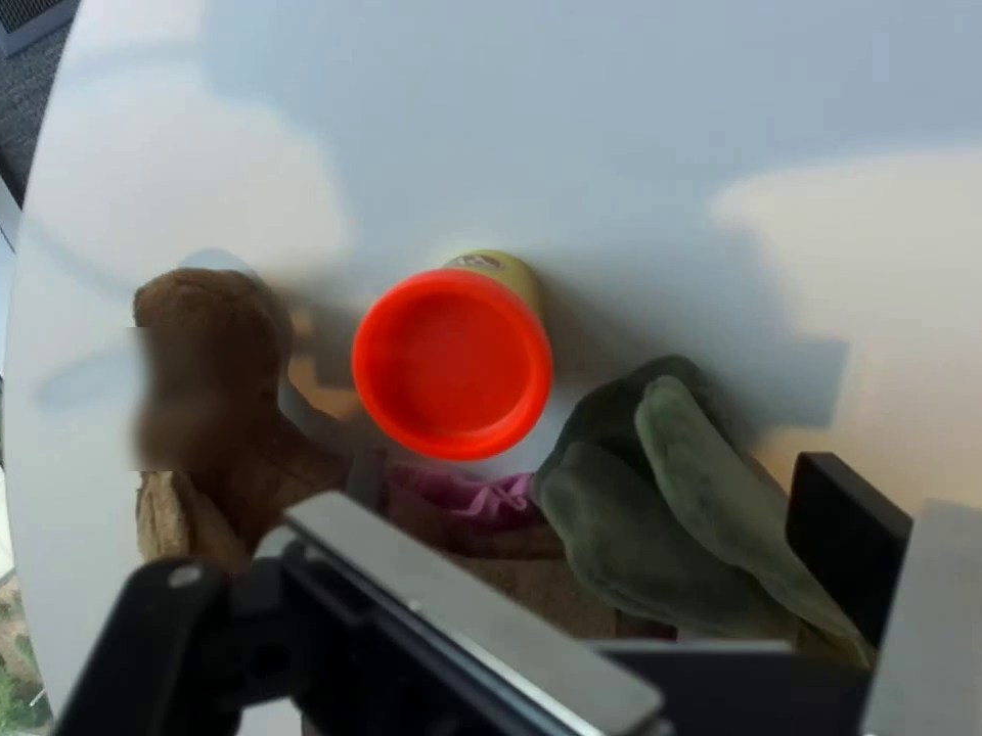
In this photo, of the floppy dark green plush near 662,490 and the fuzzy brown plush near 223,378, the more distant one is the fuzzy brown plush.
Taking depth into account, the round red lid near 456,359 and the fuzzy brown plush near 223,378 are seventy-five millimetres apart.
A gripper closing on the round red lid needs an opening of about fifty-two millimetres.
